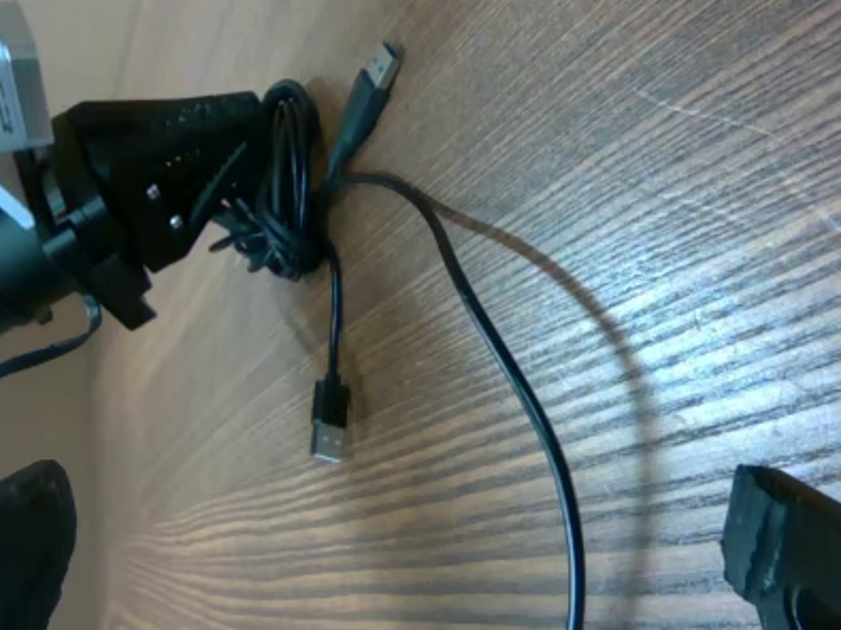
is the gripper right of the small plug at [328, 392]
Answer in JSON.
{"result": true}
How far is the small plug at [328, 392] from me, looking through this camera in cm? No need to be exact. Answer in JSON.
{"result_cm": 27}
